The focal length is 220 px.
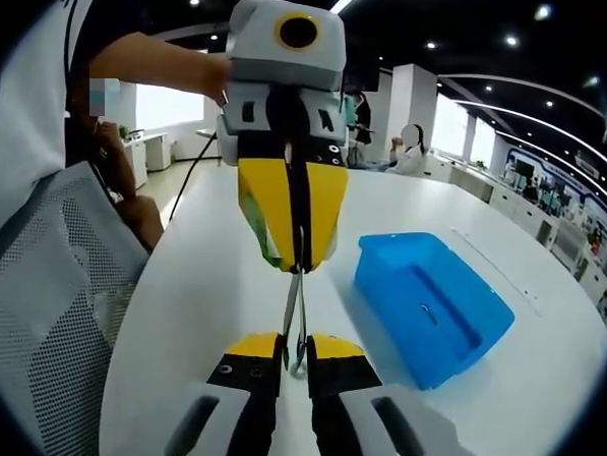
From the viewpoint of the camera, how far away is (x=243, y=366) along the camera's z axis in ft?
0.23

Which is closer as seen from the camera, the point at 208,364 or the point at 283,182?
the point at 283,182

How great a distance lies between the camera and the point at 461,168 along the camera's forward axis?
7.875ft

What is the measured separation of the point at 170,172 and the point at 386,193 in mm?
3809

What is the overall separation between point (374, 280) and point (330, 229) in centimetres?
13.0

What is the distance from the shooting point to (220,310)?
180 millimetres

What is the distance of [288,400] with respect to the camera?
11.5 cm

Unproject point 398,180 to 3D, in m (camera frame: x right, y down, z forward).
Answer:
(0.349, -0.177, 0.729)

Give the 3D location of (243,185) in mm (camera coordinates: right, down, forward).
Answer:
(-27, -19, 94)

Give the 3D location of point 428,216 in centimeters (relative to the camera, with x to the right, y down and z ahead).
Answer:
(30.1, -3.1, 45.6)

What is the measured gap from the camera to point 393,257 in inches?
9.79

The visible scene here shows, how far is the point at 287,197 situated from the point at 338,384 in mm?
78

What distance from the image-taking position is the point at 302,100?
128 millimetres

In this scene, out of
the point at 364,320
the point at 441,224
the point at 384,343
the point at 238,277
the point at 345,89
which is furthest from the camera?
the point at 345,89

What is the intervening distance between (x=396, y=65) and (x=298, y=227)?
16.466 ft

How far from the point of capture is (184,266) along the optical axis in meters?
0.23

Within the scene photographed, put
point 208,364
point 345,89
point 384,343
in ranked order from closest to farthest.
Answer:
point 208,364, point 384,343, point 345,89

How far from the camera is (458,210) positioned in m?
0.55

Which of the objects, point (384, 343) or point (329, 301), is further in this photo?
point (329, 301)

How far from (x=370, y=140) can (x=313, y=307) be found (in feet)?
8.36

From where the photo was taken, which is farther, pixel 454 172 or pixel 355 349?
pixel 454 172

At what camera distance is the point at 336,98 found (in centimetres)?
13.9

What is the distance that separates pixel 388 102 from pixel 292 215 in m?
4.98
